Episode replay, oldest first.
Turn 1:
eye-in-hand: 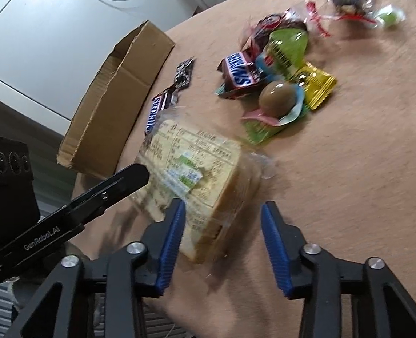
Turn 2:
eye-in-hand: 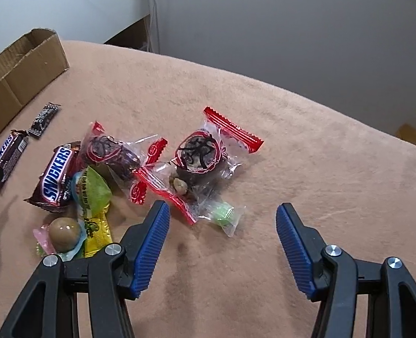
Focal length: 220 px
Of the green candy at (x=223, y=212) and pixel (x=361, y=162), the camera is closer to the green candy at (x=223, y=212).
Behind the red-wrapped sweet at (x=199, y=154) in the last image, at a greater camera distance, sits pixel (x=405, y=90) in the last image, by 271 mm.
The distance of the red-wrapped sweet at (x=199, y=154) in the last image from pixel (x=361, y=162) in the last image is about 152 mm.
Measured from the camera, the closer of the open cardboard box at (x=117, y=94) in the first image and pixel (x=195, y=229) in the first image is pixel (x=195, y=229) in the first image.
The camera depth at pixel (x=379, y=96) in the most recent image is 502 mm.
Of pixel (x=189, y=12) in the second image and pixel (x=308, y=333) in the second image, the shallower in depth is pixel (x=308, y=333) in the second image.
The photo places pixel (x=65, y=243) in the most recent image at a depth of 134 mm.
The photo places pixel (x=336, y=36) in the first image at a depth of 138 mm.
